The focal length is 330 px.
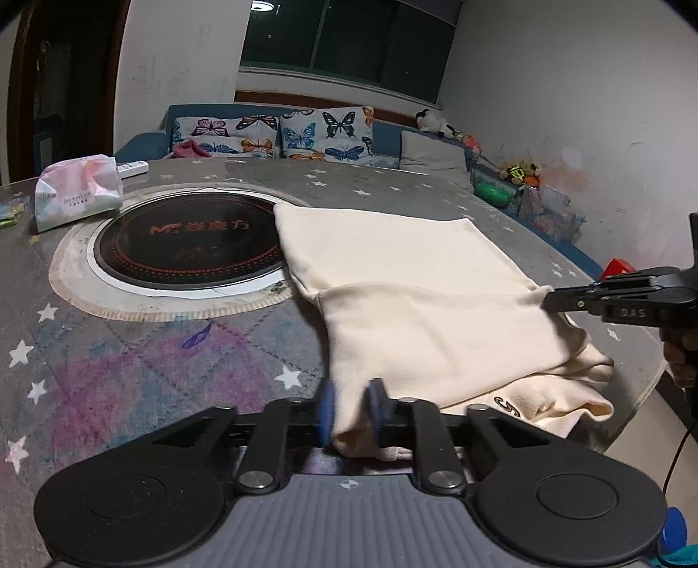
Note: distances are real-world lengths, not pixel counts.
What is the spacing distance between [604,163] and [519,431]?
2419 millimetres

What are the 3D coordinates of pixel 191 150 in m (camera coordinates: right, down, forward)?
(-0.795, -0.776, 1.329)

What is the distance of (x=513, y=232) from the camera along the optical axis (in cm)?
54.3

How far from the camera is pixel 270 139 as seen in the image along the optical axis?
165.5 cm

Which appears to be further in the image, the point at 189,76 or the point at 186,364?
the point at 189,76

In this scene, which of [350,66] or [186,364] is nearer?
[186,364]

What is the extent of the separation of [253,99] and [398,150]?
1.090 meters

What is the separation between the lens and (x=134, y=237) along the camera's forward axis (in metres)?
0.276

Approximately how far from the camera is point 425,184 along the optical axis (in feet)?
2.210

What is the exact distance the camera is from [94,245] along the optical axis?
0.248 m

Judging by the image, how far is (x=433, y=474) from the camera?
0.062 metres

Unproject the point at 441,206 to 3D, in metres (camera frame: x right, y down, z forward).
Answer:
(0.163, -0.183, 0.556)

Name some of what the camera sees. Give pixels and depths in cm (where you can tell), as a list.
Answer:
- built-in black induction hob [188,246]: 28.0 cm
- tissue pack [78,194]
- cream garment [415,297]: 23.1 cm
- remote [132,167]: 40.8 cm
- star-patterned table [130,362]: 15.8 cm

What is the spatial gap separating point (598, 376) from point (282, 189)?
1.500ft

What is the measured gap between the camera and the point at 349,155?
1.886 m

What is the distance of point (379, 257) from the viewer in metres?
0.313

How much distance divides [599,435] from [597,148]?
2.343m
